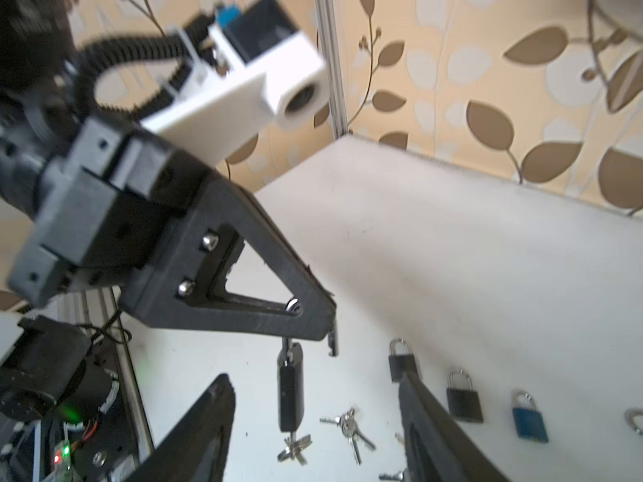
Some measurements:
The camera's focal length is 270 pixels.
**Say whether point <612, 355> is located less than 0.65 m from the camera that shot this.
1: No
2: Yes**
2

**Say whether the padlock at <291, 397> is located less than 0.06 m from the camera that shot this.
1: No
2: Yes**
1

**Say whether point <377, 168> is located less than 1.3 m from the camera that shot this.
1: Yes
2: No**
1

**Say whether point <519, 193> is located less than 0.3 m from the camera that shot this.
1: No
2: Yes**
1

**Say whether point <382, 301> is located less than 0.6 m from the camera that shot this.
1: No
2: Yes**
2

**Say whether point <400, 178> is located less than 0.4 m from the camera that shot this.
1: Yes
2: No**
2

**Tell me the distance from the camera to point <223, 195>.
1: 0.064 m
2: 0.341 m
3: 0.111 m
4: 0.195 m**
3

